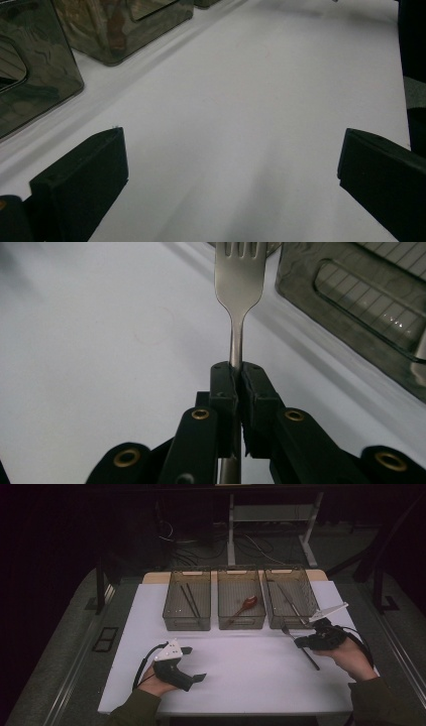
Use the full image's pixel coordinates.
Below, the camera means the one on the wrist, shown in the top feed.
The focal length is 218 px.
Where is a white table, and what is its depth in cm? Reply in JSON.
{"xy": [261, 91], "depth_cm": 20.8}
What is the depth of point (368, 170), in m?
0.072
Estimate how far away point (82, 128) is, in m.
0.161
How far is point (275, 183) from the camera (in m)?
0.146
